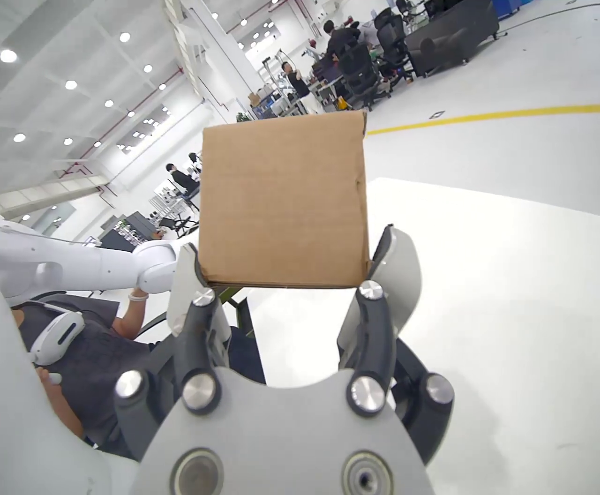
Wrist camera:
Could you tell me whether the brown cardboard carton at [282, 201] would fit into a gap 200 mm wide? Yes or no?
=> yes
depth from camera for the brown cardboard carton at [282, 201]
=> approximately 10.3 cm
